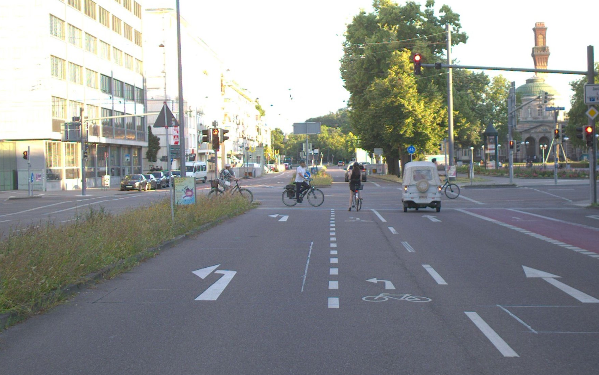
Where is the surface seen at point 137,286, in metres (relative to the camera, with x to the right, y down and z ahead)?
(-2.08, 1.26, 14.94)

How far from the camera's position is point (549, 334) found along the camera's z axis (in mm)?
10855

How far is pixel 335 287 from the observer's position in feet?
48.5

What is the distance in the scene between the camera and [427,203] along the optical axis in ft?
133

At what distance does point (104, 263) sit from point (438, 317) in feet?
18.0

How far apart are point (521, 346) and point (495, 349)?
375 mm

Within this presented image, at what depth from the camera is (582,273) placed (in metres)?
16.9

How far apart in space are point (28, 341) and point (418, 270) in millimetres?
8095

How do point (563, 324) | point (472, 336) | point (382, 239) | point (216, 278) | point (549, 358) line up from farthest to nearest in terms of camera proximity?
point (382, 239) → point (216, 278) → point (563, 324) → point (472, 336) → point (549, 358)

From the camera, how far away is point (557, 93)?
73658 millimetres

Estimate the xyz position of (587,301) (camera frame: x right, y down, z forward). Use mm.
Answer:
(3335, 1314, 13492)

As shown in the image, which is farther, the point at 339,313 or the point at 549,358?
the point at 339,313

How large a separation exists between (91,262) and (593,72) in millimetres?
35042

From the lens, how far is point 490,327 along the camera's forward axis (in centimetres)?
1124

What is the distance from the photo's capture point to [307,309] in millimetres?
12590

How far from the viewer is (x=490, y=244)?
23.0 meters

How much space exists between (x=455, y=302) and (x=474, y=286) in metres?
1.74

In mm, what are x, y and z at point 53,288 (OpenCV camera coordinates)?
(-2708, 1103, 12835)

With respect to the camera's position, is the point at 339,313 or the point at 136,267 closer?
the point at 339,313

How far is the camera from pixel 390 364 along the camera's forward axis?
30.0ft

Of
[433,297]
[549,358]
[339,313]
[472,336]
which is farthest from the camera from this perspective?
[433,297]

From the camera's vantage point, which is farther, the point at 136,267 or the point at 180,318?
the point at 136,267

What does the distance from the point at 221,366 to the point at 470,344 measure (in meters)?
2.37
